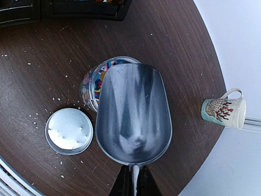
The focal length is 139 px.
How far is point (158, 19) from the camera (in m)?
0.314
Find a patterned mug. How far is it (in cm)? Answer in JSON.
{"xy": [224, 113], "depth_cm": 34.1}
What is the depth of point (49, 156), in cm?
20.8
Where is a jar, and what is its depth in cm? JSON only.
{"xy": [89, 86], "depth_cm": 17.5}
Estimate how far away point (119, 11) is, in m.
0.173
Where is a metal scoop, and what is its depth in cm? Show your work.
Pixel: (133, 110)
Endpoints: (95, 131), (170, 118)
Span in the image = √((170 − 95)² + (131 − 118)²) = 76 px
Real span ≈ 6.1 cm
Depth = focal length × real span ÷ span in the image = 139 × 6.1 ÷ 76 = 11.2 cm
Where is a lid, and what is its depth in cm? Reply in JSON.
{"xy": [68, 130], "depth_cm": 22.5}
